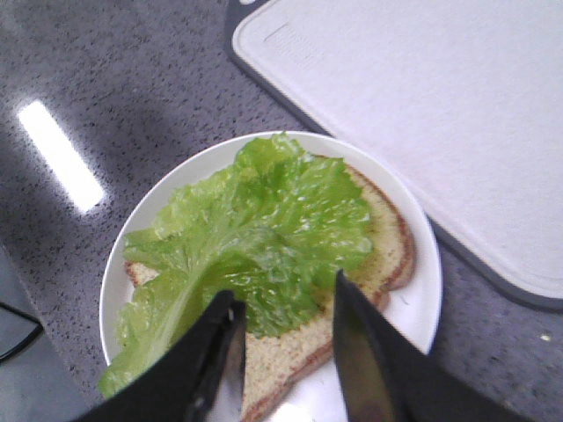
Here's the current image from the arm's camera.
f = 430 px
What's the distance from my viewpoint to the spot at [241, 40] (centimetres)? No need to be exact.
33 cm
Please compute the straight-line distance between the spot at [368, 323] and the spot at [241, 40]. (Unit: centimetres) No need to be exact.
29 cm
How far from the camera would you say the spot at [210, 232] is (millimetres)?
228 mm
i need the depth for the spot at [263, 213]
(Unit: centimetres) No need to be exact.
22 cm
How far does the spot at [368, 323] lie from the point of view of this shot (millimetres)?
90 mm
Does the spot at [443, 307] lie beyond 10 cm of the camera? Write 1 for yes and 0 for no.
1
